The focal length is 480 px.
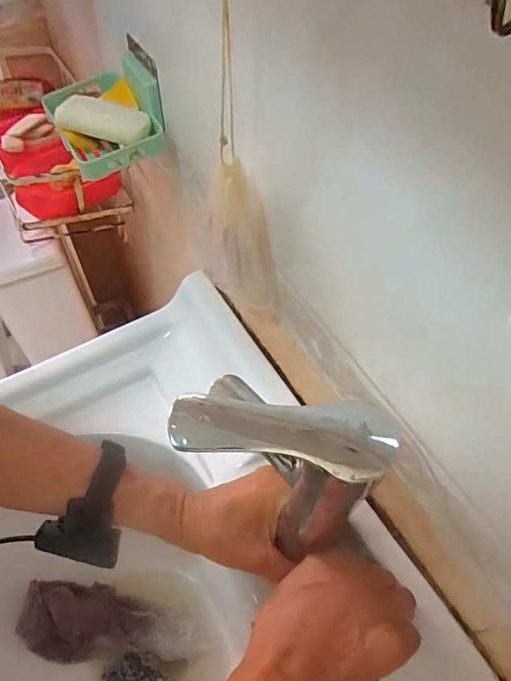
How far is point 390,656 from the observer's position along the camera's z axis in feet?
0.912

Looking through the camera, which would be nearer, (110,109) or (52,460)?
(52,460)

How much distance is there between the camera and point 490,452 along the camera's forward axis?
258mm

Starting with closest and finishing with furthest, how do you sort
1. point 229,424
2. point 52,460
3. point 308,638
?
1. point 229,424
2. point 308,638
3. point 52,460

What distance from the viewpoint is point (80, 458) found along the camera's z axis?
1.183ft

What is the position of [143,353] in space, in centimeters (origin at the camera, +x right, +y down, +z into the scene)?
(-13.3, 2.1, 55.6)

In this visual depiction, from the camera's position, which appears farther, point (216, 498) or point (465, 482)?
point (216, 498)

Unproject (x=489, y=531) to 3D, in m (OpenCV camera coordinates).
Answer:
(0.134, 0.114, 0.275)

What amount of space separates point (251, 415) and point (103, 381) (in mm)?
346

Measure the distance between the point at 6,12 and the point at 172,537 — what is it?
0.734m

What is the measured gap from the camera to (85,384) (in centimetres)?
53.4

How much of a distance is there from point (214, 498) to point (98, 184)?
466 mm

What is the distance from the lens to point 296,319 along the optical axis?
16.00 inches

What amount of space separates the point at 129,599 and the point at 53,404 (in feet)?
0.796

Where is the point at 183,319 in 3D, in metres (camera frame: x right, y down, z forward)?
(-0.085, -0.017, 0.556)

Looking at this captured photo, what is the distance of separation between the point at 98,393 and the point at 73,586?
0.227 meters

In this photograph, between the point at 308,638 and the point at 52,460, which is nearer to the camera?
the point at 308,638

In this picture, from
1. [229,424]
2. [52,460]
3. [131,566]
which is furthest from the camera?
[131,566]

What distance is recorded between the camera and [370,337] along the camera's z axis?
0.316m

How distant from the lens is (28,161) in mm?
679

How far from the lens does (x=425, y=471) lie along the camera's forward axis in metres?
0.314

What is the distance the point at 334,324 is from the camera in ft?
1.150

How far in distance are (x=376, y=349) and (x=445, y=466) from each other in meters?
0.082
